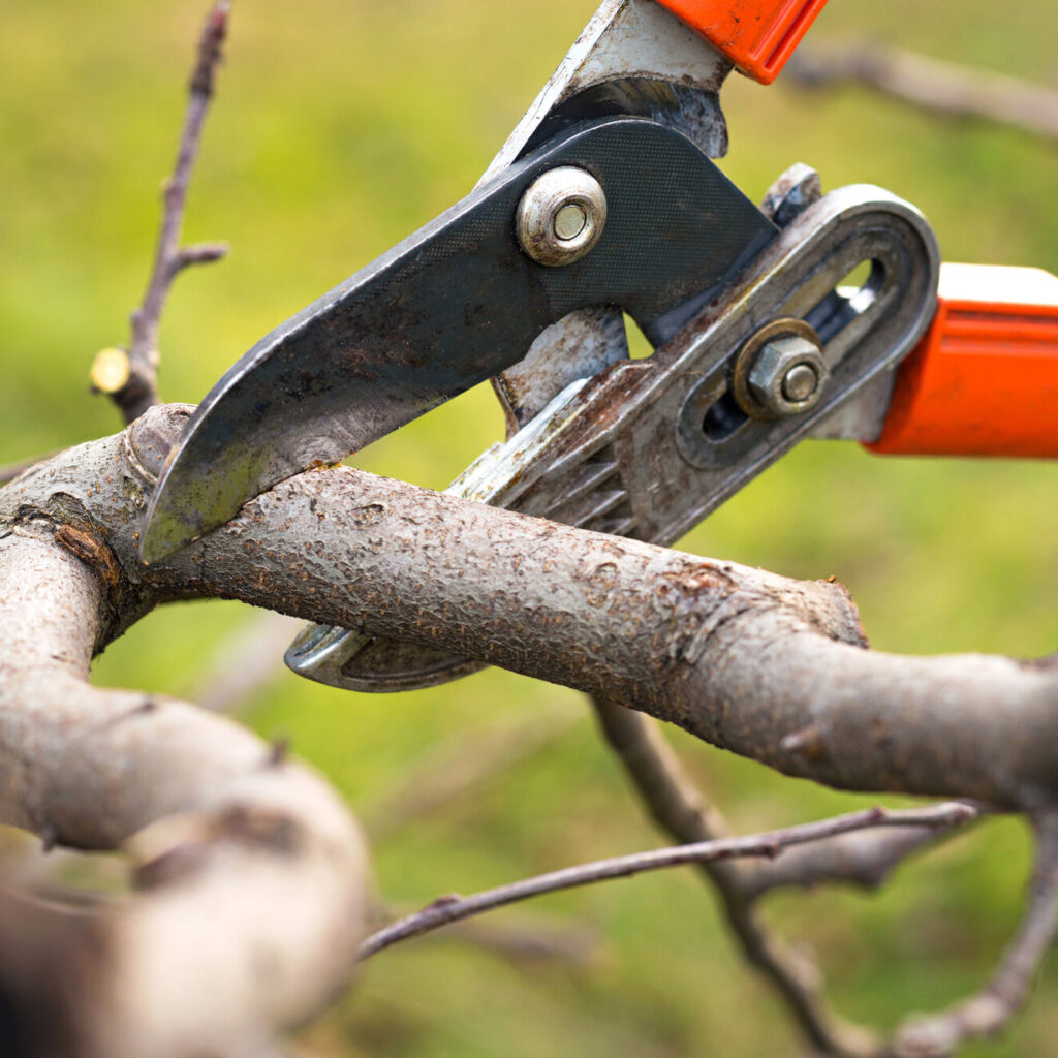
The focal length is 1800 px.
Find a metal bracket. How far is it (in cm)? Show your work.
Pixel: (684, 407)
Edge pixels: (308, 677), (927, 227)
Apparent size = √((927 - 308)² + (677 - 227)²) = 765 px
Actual size ≈ 13.1 cm
Distance = focal length × actual size / apparent size = 1800 × 13.1 / 765 = 30.8 cm
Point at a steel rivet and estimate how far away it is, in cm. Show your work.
Pixel: (561, 216)
Edge pixels: (537, 263), (584, 170)
Apparent size = √((584 - 537)² + (263 - 170)²) = 104 px
Actual size ≈ 1.7 cm
Distance = focal length × actual size / apparent size = 1800 × 1.7 / 104 = 29.4 cm
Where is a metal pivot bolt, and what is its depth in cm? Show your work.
Pixel: (781, 371)
Edge pixels: (752, 416), (808, 325)
Apparent size = √((808 - 752)² + (416 - 325)²) = 107 px
Actual size ≈ 1.8 cm
Distance = focal length × actual size / apparent size = 1800 × 1.8 / 107 = 30.3 cm
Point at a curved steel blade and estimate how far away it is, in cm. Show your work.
Pixel: (453, 318)
Edge pixels: (151, 503), (717, 170)
Apparent size = √((717 - 151)² + (503 - 170)²) = 657 px
Actual size ≈ 10.4 cm
Distance = focal length × actual size / apparent size = 1800 × 10.4 / 657 = 28.5 cm
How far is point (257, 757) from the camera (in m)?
0.220
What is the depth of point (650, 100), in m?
0.302
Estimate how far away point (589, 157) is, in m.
0.291
